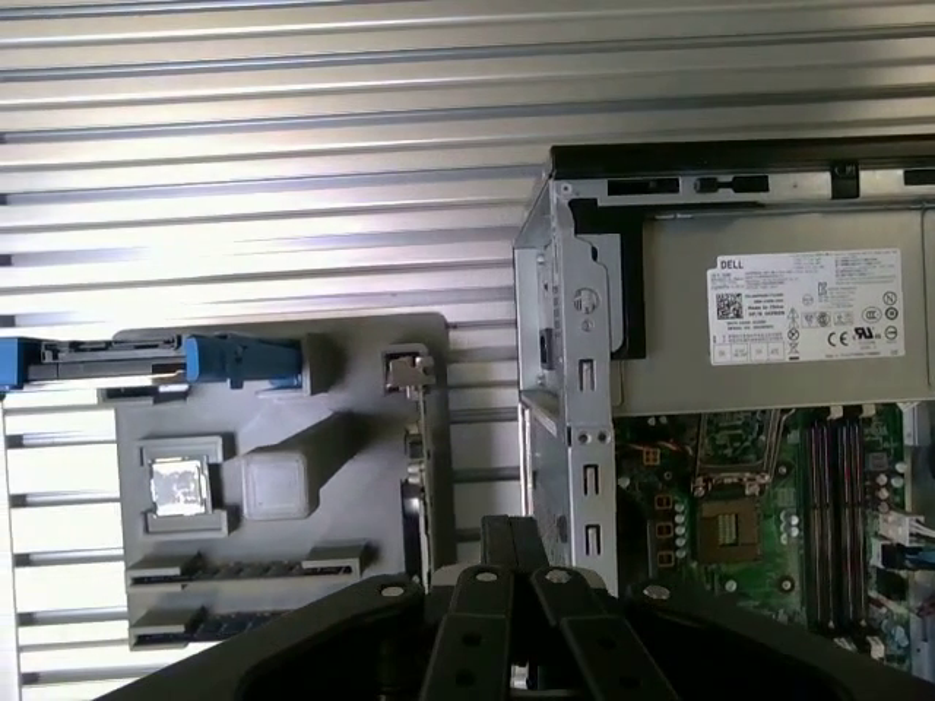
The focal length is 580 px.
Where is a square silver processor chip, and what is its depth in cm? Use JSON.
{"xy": [180, 489], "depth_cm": 36.1}
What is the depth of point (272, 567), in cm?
36.5
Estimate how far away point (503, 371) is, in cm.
37.8
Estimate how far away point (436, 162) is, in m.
0.37
